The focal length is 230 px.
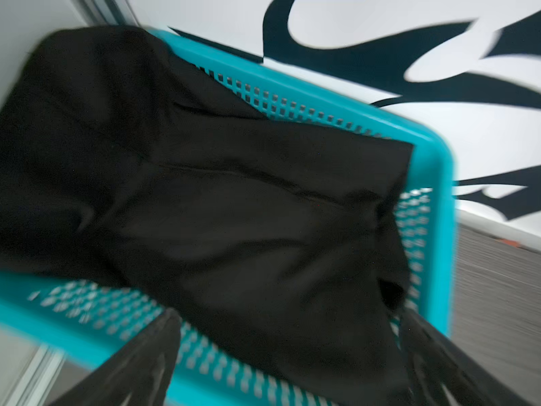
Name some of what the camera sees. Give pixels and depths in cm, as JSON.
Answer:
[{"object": "black skirt", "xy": [234, 210], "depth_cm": 26.6}, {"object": "teal basket", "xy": [438, 168], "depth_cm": 21.3}]

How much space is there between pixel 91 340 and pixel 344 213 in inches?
9.47

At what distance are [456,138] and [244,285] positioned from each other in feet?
0.879

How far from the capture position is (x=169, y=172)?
28.4 centimetres

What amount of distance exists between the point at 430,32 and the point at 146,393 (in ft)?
0.839

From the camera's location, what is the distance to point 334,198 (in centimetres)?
27.1

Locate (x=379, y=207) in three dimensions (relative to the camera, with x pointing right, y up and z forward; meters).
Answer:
(0.124, -0.004, 0.249)

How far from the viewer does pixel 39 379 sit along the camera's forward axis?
25.4cm

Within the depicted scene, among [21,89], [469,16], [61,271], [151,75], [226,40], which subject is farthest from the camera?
[151,75]

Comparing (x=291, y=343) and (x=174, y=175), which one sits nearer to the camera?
(x=291, y=343)

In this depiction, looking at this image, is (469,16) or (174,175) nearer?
(469,16)

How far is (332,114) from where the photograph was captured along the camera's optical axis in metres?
0.236

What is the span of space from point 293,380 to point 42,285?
0.209 meters

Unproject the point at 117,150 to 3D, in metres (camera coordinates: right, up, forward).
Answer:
(-0.163, 0.053, 0.253)

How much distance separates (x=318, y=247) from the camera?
0.245 m

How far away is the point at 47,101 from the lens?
19.3cm

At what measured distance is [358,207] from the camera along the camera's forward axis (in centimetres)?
25.5

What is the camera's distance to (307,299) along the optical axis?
0.218 meters
